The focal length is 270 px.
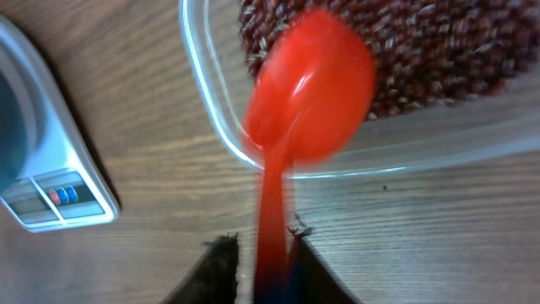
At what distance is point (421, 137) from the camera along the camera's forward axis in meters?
0.18

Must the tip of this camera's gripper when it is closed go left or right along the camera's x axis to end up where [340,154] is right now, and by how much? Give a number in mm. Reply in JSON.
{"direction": "right", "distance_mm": 52}

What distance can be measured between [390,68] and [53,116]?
0.885 ft

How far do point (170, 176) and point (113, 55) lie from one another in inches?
4.41

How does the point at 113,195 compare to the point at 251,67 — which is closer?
the point at 251,67

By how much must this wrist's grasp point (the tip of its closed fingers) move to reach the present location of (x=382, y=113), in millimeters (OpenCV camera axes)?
(63, -55, 54)

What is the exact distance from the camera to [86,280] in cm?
35.0

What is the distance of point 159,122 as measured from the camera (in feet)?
0.77

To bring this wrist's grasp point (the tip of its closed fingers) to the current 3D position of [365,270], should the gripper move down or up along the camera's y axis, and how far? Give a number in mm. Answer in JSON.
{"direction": "down", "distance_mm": 62}

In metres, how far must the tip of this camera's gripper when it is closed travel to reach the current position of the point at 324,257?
0.15

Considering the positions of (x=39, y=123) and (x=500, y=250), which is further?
(x=39, y=123)

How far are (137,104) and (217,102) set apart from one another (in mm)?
77

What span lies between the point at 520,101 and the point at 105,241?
387 mm

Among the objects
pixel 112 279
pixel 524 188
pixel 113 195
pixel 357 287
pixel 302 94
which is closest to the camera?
pixel 302 94

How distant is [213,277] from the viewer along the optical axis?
0.06 metres

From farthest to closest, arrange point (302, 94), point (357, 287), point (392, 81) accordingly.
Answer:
point (357, 287) > point (392, 81) > point (302, 94)

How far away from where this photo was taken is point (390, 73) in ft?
0.47

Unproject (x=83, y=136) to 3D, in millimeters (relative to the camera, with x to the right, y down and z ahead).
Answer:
(-181, -14, 266)

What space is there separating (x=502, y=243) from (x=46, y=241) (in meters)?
0.47

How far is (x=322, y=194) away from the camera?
209 millimetres

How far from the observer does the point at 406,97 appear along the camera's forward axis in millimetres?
144

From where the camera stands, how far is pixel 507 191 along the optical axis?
170 millimetres

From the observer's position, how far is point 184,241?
0.27 metres

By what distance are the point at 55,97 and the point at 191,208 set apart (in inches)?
6.06

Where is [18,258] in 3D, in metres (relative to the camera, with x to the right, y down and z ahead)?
(-0.352, 0.152, 0.383)

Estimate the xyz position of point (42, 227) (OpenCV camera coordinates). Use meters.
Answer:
(-0.260, 0.089, 0.312)

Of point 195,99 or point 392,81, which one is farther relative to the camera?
point 195,99
